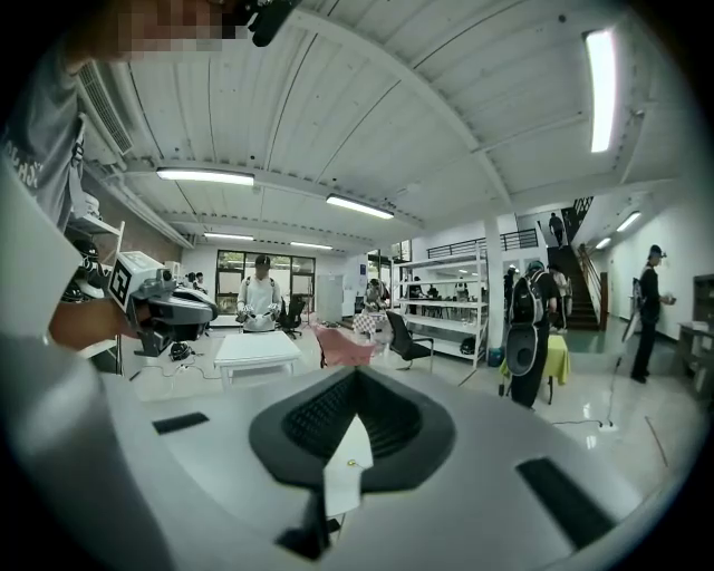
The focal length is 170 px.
Is the gap between the camera and the spot at [359, 280] smaller than 10 metres? -> yes
Is the gap between the camera and the spot at [460, 306] smaller than 1.3 metres? -> no
Is the gap between the camera and the spot at [277, 221] smaller than 1.8 metres? -> no
Is the gap between the camera and the spot at [370, 267] smaller than 10 metres? -> yes
Is the gap between the camera and the spot at [387, 223] smaller than 5 metres? -> yes
Is the gap between the camera and the spot at [325, 228] smaller than 1.6 metres? -> no
Report the point-to-point distance between the spot at [325, 228] and the spot at [359, 280]. Report lengths in m. Number only. -> 2.55
